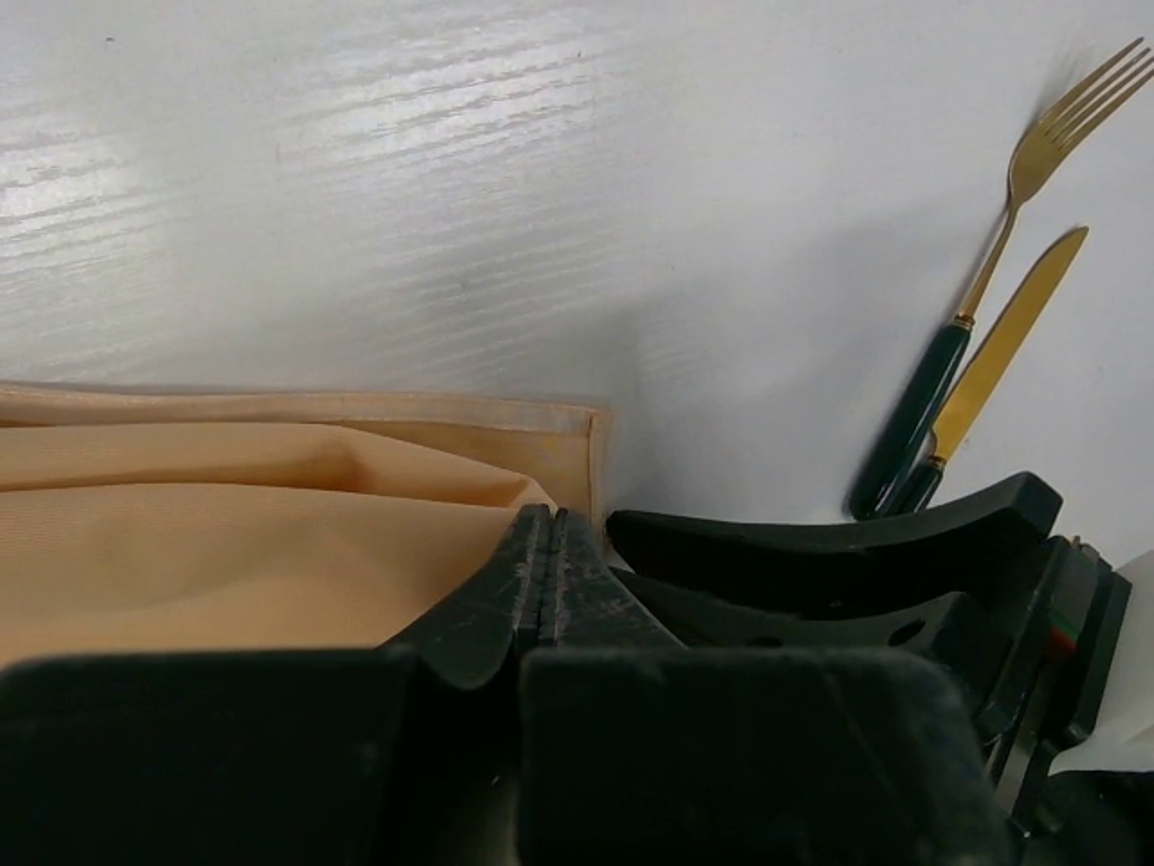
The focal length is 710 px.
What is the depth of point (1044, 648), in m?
0.123
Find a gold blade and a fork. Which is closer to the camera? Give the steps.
Gold blade: pixel (976, 386), depth ≈ 28.2 cm
Fork: pixel (1100, 94), depth ≈ 25.4 cm
Compare the depths: 25.4 < 28.2
Closer to the camera: fork
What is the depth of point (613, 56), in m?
0.178
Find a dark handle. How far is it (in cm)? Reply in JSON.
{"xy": [907, 428], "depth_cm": 27.0}
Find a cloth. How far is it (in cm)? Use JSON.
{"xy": [226, 522], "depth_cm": 16.5}
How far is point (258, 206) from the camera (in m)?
0.155
